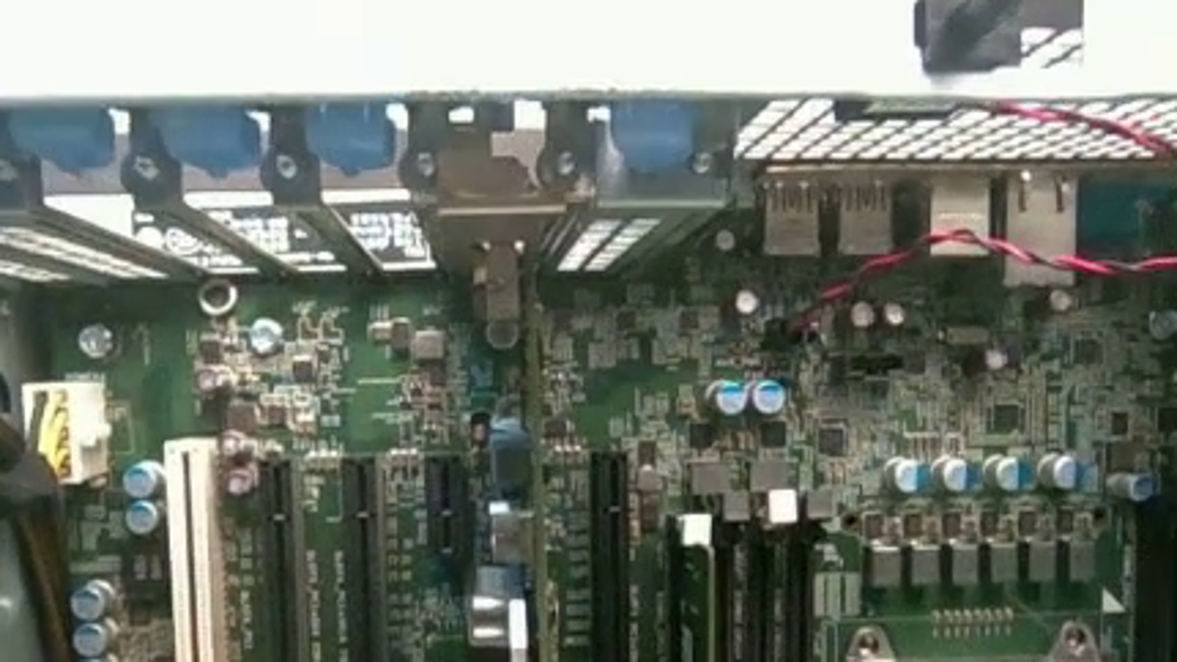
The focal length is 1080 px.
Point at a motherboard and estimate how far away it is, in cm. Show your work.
Location: (751, 553)
Endpoints: (71, 560), (1138, 600)
Size in the image = sqrt((1138 - 71)^2 + (600 - 560)^2) = 1068 px
Actual size: about 27.6 cm
Depth = focal length * actual size / size in the image = 1080 * 27.6 / 1068 = 27.9 cm
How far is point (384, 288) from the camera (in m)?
0.268
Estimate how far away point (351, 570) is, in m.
0.273
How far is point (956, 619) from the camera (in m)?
0.281
